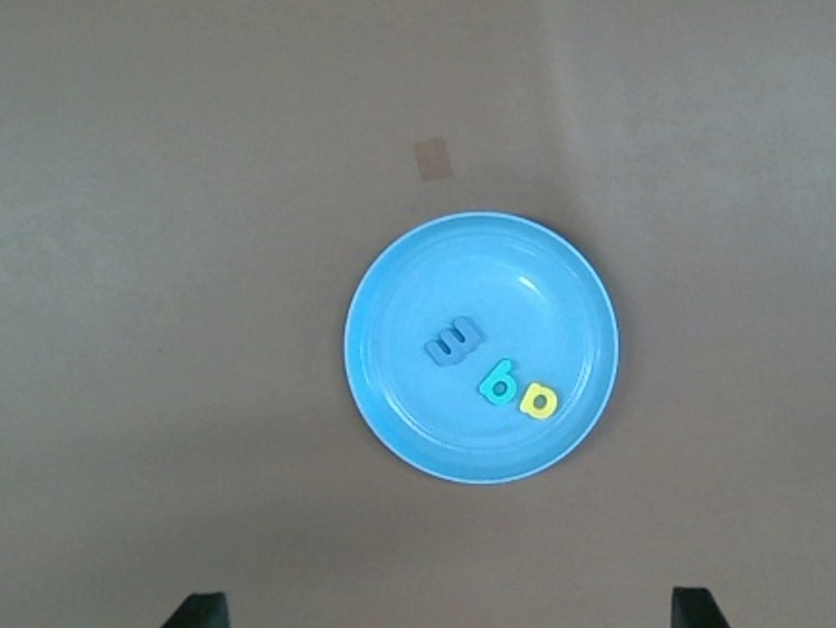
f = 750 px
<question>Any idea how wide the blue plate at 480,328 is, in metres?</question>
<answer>around 0.197 m</answer>
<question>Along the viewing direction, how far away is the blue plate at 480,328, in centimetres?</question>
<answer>around 56.0 cm</answer>
